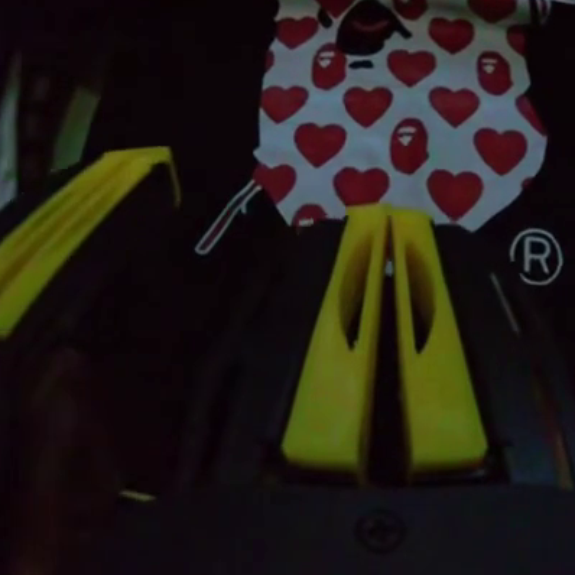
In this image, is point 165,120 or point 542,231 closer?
point 542,231

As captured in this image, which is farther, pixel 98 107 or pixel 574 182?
pixel 98 107

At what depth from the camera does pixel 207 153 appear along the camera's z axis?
0.386m

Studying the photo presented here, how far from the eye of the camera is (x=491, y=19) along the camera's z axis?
31.0 cm

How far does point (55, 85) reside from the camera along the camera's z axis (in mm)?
411

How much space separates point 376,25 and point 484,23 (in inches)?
4.51

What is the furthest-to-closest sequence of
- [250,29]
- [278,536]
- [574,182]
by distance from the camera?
[250,29] → [574,182] → [278,536]

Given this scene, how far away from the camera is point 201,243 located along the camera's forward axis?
37.9cm

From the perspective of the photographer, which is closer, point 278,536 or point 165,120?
point 278,536

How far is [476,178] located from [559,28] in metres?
0.191

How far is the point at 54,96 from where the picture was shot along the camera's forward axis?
16.32 inches

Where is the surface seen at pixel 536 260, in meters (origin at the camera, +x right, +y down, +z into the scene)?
(0.208, -0.018, 0.297)

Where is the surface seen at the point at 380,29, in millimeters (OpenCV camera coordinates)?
(84, -263, 353)

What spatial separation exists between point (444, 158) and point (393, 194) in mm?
57

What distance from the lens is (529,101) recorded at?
1.001 ft

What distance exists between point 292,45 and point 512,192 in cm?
27.0

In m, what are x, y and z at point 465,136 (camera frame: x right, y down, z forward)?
(0.157, -0.135, 0.321)

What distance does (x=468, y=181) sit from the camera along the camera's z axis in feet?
1.046

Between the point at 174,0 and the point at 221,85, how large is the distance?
0.147 metres

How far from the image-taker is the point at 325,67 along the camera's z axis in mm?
365

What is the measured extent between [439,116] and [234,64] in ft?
0.730

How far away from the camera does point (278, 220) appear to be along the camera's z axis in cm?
36.3

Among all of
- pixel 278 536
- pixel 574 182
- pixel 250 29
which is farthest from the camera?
pixel 250 29
